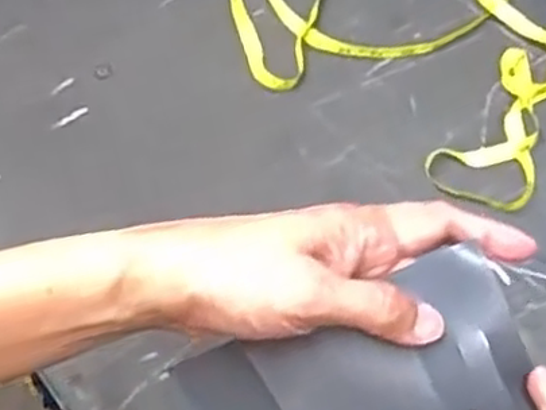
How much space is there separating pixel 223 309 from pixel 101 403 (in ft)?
0.737

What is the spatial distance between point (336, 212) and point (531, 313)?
0.249m

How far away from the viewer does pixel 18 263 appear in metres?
0.371

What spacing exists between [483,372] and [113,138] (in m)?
0.366

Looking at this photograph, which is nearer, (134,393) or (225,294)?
(225,294)

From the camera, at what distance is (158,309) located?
0.370 m

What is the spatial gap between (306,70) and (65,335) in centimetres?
35.4

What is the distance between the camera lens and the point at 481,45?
26.78 inches

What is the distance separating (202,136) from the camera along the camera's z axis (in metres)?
0.647

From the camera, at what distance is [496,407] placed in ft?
1.234

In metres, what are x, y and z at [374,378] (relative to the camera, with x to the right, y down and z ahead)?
(0.047, 0.081, 0.394)

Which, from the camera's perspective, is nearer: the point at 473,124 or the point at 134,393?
the point at 134,393

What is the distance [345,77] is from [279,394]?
1.072 feet

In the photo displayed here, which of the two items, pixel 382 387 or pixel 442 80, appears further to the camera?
pixel 442 80

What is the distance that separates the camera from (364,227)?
36.6cm

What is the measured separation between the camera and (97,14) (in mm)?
714

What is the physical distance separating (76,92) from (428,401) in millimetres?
402

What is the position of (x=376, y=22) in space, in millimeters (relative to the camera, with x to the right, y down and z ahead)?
(86, -151, 702)

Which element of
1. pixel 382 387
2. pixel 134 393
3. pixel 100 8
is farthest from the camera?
pixel 100 8

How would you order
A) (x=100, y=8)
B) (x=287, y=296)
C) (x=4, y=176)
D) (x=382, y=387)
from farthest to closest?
1. (x=100, y=8)
2. (x=4, y=176)
3. (x=382, y=387)
4. (x=287, y=296)

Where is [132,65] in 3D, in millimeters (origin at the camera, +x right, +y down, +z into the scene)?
(-109, -110, 684)

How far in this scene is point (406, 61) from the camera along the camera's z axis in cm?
67.8

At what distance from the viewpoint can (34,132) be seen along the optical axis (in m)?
0.655
